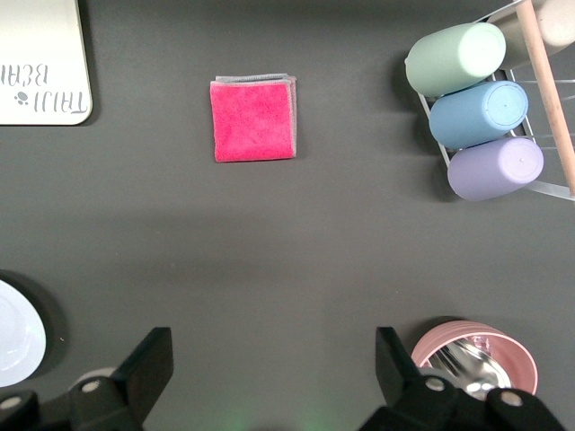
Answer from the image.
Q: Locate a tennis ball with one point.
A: no tennis ball in view
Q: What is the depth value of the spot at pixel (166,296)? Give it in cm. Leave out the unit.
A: 59.7
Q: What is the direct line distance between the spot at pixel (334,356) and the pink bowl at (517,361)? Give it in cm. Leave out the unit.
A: 29.3
